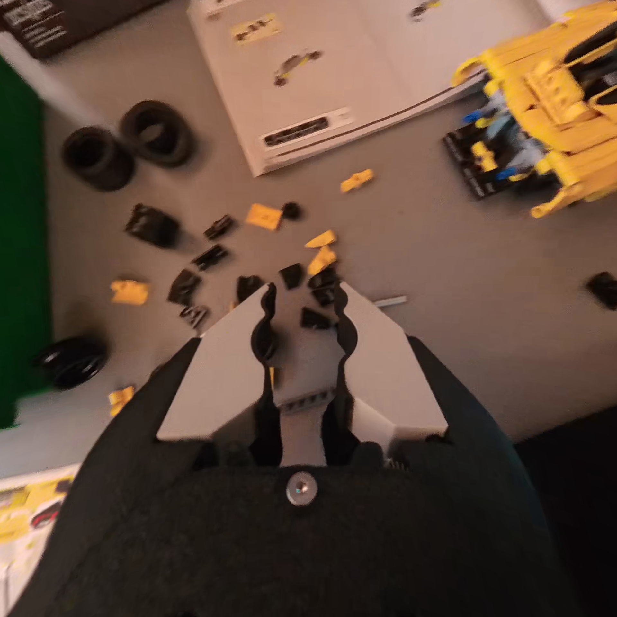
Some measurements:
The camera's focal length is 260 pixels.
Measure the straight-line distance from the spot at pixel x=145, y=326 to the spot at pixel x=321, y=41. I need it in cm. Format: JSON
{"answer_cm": 28.2}

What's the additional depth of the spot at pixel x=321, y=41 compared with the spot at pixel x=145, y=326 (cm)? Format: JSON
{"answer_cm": 3.0}

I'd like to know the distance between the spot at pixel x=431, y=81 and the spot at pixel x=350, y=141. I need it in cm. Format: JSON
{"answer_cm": 8.1}

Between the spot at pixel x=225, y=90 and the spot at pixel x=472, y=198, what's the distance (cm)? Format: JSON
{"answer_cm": 22.4}

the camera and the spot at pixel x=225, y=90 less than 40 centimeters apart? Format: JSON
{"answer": true}

